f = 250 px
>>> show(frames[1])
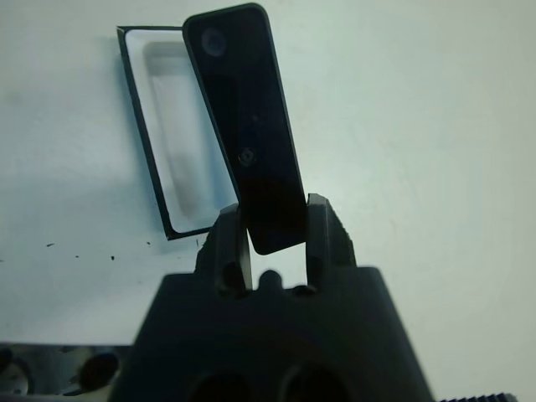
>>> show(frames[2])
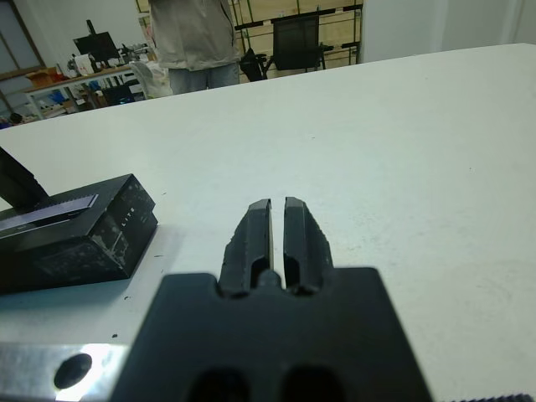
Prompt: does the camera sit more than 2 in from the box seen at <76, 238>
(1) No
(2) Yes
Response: (2)

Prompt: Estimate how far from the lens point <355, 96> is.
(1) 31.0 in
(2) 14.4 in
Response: (2)

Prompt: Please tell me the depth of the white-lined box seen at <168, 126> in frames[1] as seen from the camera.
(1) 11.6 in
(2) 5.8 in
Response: (2)

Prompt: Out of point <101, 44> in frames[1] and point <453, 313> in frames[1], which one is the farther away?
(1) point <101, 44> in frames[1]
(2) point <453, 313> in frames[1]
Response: (2)

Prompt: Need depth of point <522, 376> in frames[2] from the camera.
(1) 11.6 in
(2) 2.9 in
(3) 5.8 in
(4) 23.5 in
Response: (2)

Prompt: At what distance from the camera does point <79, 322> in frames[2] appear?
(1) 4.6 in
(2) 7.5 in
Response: (1)

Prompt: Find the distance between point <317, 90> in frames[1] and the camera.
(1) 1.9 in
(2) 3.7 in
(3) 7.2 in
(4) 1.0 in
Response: (3)

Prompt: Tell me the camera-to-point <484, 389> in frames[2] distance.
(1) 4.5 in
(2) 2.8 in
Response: (2)

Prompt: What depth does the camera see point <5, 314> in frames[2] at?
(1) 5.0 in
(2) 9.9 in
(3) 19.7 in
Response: (1)

